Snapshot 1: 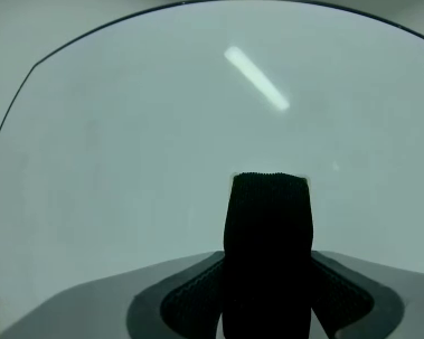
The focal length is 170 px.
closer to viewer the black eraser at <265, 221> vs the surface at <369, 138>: The black eraser at <265, 221>.
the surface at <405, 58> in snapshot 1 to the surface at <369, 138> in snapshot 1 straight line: 8.3 inches.
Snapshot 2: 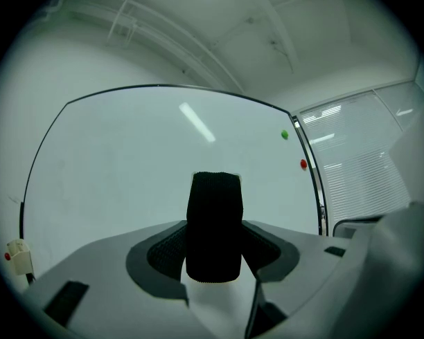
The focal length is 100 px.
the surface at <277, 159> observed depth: 10.3 inches.
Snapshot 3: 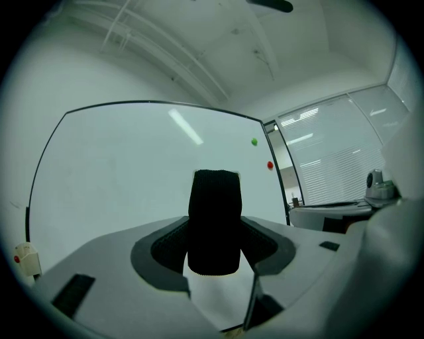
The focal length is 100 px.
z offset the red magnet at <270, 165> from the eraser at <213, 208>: 10.9 inches.
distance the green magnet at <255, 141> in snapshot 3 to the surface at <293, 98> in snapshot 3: 65.7 inches.
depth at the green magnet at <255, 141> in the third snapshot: 15.5 inches.
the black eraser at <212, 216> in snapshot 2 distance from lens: 3.5 inches.
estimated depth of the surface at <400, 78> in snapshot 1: 4.6 inches.
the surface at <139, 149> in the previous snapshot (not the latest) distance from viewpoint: 8.0 inches.
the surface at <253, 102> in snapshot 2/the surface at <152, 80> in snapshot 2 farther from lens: The surface at <152, 80> in snapshot 2.
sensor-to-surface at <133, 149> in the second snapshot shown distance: 7.9 inches.
